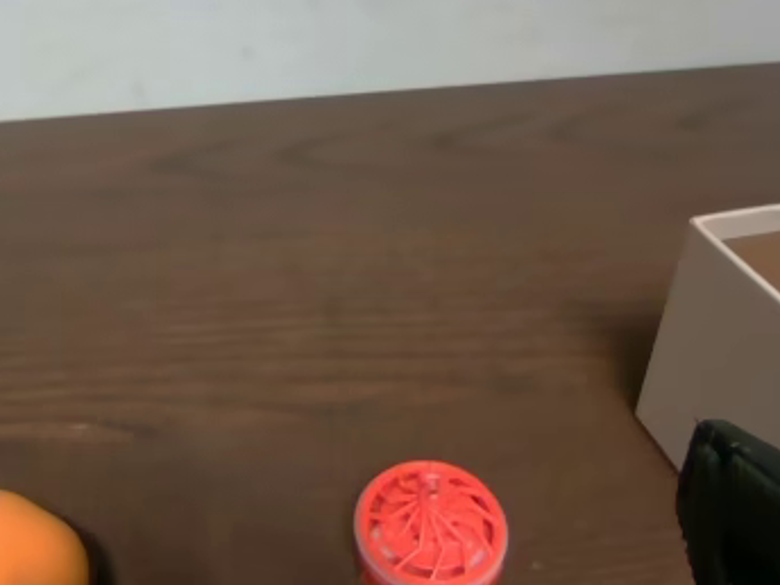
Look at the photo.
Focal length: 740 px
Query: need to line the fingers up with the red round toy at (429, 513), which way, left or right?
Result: Right
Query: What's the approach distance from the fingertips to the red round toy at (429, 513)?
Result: ~107mm
